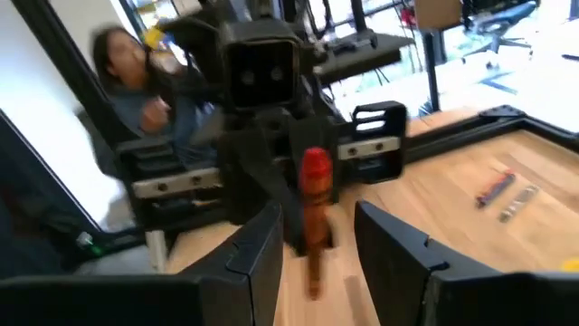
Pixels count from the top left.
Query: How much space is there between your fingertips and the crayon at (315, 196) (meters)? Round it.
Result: 0.01 meters
